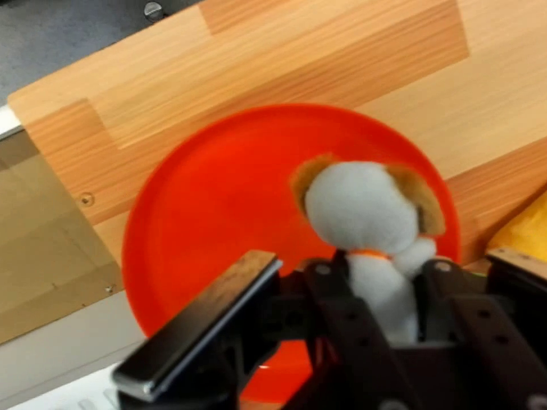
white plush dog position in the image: <360, 205>
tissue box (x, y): no tissue box visible
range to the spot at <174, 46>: 20 centimetres
